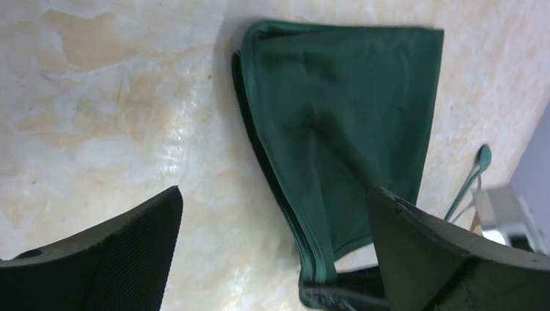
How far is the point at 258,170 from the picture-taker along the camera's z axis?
25.9 cm

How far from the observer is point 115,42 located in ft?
0.56

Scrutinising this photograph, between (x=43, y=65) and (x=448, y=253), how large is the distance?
188mm

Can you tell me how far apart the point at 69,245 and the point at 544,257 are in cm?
11.4

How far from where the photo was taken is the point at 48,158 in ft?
0.56

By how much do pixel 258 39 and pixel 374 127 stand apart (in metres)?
0.17

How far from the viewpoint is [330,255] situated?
261 mm

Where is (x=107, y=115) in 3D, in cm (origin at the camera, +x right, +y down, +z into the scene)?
(-9.5, -2.3, 18.0)

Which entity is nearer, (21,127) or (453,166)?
(21,127)

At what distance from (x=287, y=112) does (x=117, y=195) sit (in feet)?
0.44

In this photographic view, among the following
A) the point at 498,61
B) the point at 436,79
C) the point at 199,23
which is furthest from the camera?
the point at 498,61

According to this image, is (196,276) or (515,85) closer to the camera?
(196,276)

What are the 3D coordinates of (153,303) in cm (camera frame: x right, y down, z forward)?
(-4.4, 5.3, 11.4)

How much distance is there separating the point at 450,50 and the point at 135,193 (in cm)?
35.7

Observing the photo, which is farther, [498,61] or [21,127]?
[498,61]

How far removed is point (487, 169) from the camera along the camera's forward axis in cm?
55.8

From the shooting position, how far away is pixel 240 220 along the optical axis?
0.27m

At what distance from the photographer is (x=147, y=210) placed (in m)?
0.11

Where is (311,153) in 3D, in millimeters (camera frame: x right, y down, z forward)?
(31, -2, 272)

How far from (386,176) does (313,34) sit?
0.643 feet

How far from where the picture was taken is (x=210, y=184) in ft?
0.78

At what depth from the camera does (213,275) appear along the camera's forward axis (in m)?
0.27

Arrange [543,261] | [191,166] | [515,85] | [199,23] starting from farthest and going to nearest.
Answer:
1. [515,85]
2. [191,166]
3. [199,23]
4. [543,261]
